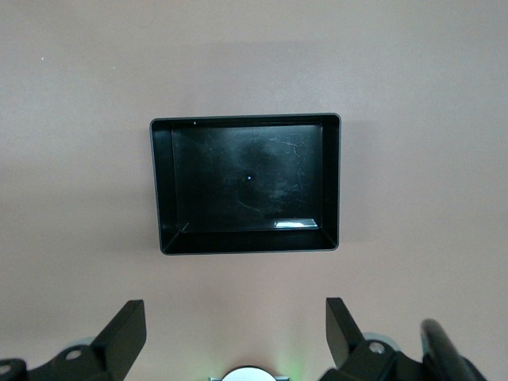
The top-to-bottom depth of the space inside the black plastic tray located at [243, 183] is 92mm.
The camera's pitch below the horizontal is 80°.
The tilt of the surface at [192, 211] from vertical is 89°.
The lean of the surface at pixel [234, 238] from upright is 2°.
